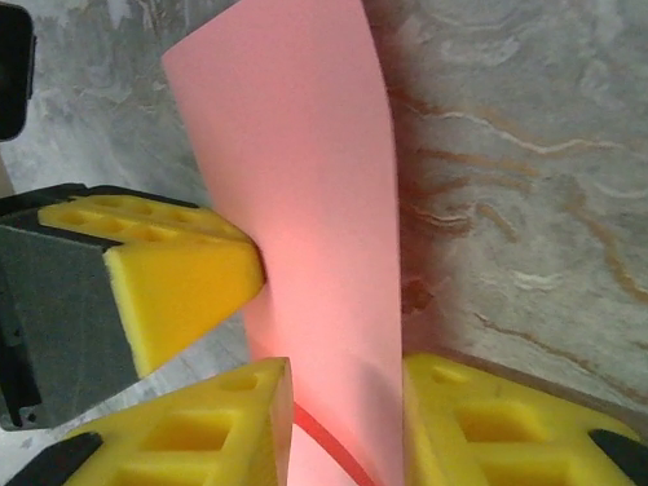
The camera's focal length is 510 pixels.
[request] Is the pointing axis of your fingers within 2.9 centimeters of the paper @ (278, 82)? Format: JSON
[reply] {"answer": false}
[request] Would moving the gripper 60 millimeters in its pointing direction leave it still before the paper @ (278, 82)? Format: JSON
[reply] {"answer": false}
